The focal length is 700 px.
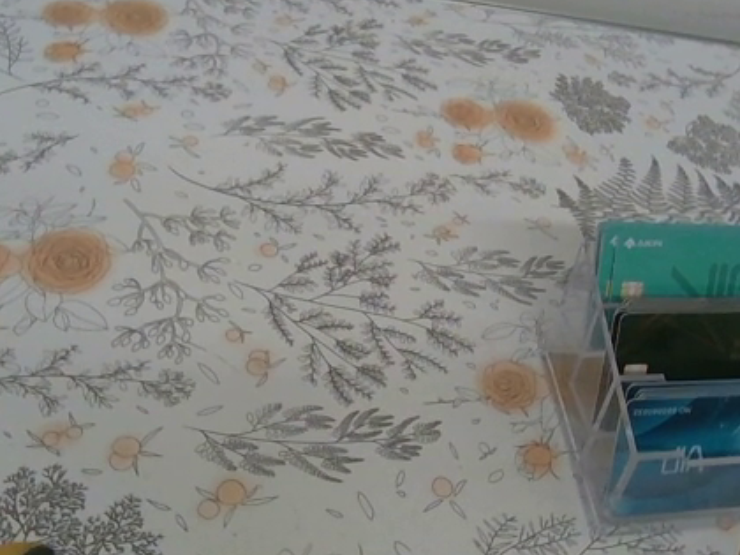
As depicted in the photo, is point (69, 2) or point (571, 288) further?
point (69, 2)

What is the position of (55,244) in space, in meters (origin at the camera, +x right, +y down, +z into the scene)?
(-0.155, -0.016, 0.344)

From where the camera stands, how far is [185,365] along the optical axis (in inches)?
12.38

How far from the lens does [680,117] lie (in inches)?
19.49

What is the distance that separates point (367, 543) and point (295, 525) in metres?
0.030

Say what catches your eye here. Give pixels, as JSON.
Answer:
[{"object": "clear box", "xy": [580, 335]}]

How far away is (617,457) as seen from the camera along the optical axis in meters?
0.284

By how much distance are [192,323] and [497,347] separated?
0.493ft

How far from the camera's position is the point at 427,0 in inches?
20.95

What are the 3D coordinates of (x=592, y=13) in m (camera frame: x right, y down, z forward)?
(0.196, -0.232, 0.617)

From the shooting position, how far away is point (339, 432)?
1.006 feet

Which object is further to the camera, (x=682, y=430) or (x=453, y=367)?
(x=453, y=367)

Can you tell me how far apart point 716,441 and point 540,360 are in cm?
8.9

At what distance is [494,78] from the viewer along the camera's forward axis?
0.486m

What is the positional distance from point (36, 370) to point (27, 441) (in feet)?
0.110

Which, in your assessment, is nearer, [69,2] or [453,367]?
[453,367]

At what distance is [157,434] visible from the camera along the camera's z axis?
0.293m

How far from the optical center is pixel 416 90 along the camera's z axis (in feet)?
1.520
